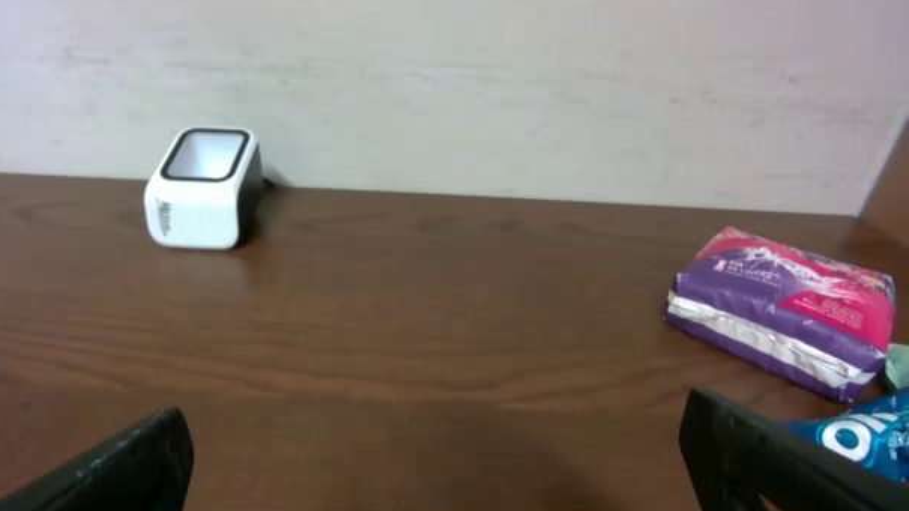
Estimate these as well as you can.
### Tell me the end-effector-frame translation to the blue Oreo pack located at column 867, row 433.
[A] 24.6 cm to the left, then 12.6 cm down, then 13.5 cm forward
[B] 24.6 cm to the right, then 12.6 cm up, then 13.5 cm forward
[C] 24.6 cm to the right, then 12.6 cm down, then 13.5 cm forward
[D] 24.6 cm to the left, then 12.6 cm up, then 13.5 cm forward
[C] 24.6 cm to the right, then 12.6 cm down, then 13.5 cm forward

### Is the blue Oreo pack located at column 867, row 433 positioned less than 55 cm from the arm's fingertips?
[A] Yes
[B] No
[A] Yes

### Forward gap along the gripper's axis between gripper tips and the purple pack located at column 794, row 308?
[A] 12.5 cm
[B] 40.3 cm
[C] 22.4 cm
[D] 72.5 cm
[C] 22.4 cm

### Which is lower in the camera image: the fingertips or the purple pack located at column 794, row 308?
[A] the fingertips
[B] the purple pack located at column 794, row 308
[A] the fingertips

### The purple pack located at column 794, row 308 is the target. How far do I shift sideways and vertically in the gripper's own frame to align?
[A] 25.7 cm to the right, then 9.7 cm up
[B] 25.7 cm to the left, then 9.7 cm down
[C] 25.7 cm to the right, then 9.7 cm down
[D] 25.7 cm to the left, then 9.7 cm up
[C] 25.7 cm to the right, then 9.7 cm down

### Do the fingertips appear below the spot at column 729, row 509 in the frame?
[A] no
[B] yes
[A] no

